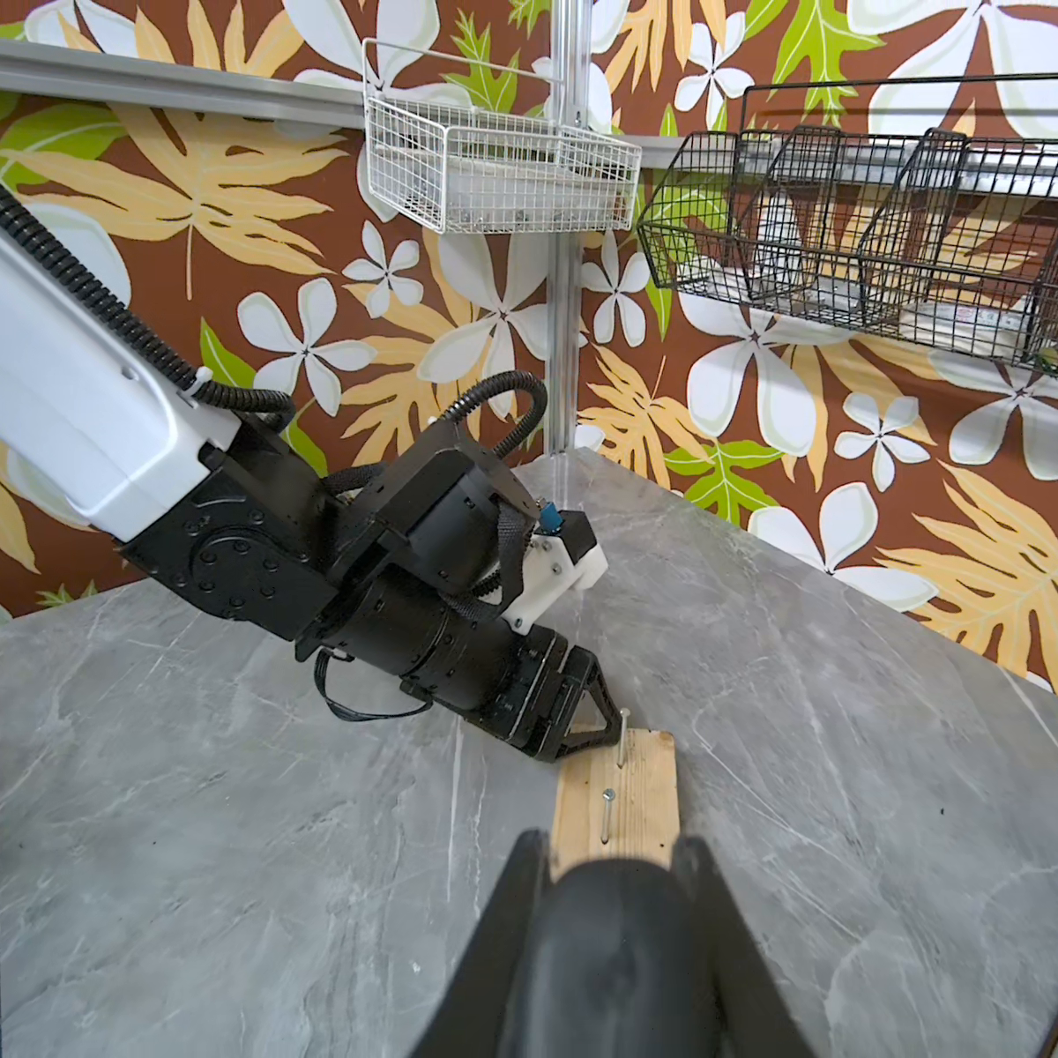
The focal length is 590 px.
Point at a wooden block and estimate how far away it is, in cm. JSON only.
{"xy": [644, 784], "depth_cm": 38.9}
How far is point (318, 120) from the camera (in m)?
0.576
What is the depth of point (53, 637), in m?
0.527
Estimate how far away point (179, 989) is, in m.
0.315
